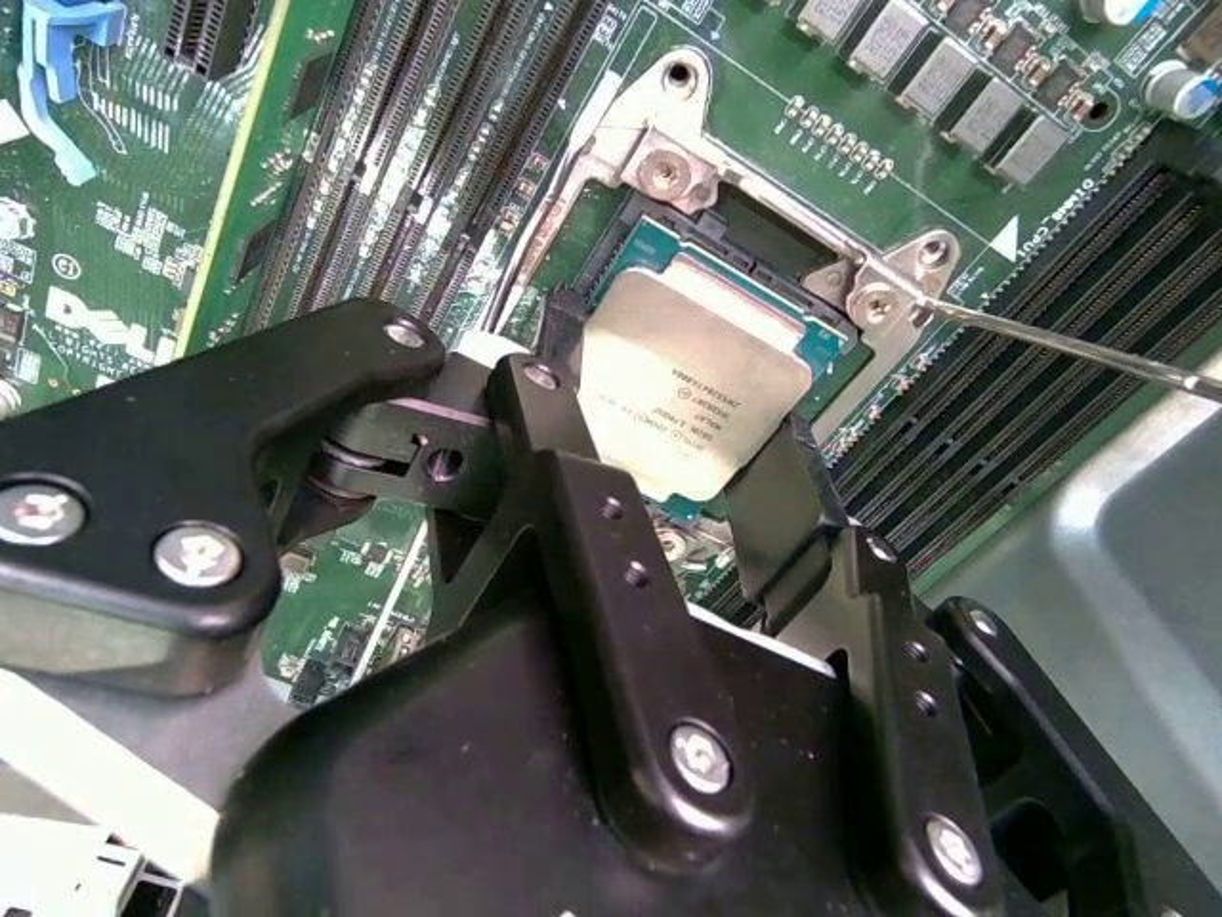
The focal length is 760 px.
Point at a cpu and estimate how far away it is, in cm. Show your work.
Pixel: (692, 381)
Opposite edges: (590, 315), (777, 427)
Span in the image = sqrt((777 - 590)^2 + (427 - 315)^2) = 218 px
True span ≈ 4.3 cm
Depth = focal length * true span / span in the image = 760 * 4.3 / 218 = 15.0 cm
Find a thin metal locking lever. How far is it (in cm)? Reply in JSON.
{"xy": [1072, 346], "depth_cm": 10.8}
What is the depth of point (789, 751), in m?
0.08
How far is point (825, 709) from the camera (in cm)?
8.8
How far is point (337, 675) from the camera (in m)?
0.21
